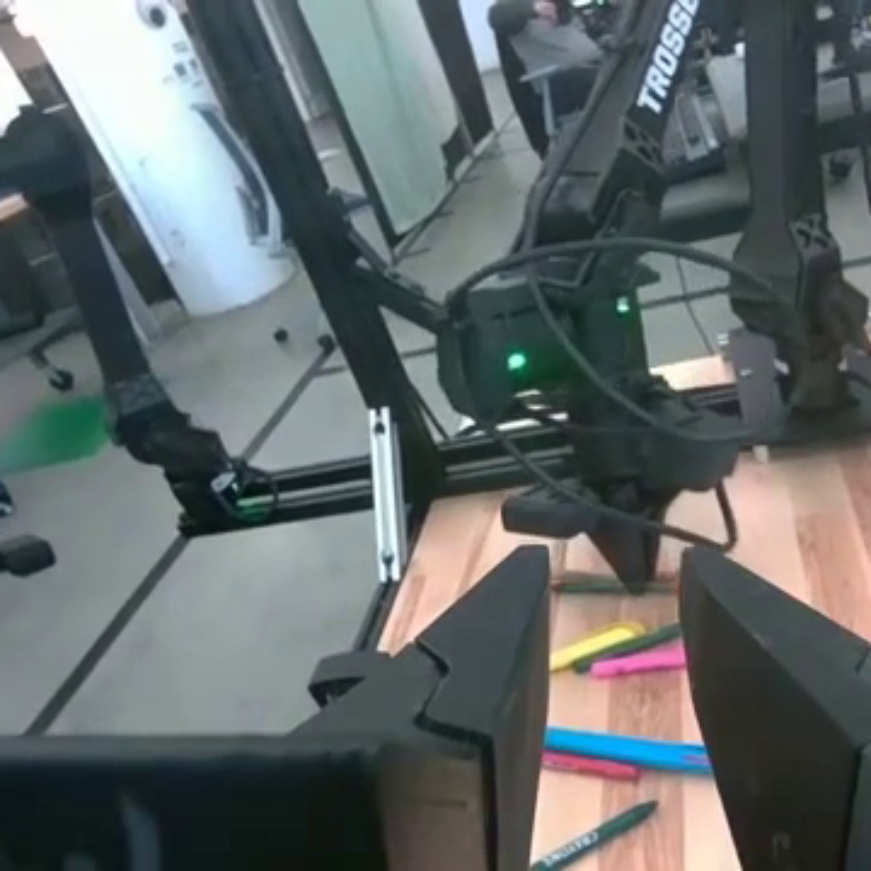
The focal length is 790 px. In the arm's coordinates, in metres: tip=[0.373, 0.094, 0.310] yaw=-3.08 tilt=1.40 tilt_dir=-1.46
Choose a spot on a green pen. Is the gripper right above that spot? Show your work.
Green pen: pixel (632, 818)
Going straight down, the gripper lands: below the picture
Error right in the picture: about -0.039 m
Error up in the picture: about 0.179 m
Picture right, in the arm's axes = (cos(yaw), sin(yaw)) = (cos(-3.08), sin(-3.08)) = (-0.998, -0.062)
Picture up, in the arm's axes = (-sin(yaw), cos(yaw)) = (0.062, -0.998)
Move = error right * picture right + error up * picture up = -0.039 * (-0.998, -0.062) + 0.179 * (0.062, -0.998) = (0.050, -0.176) m
Goal = tip + move = (0.373, 0.094) + (0.050, -0.176) = (0.423, -0.082) m
Distance to move = sqrt(0.050^2 + (-0.176)^2) = 0.183 m
Lined up (within 0.02 m)? 0.183 >= 0.02, so no
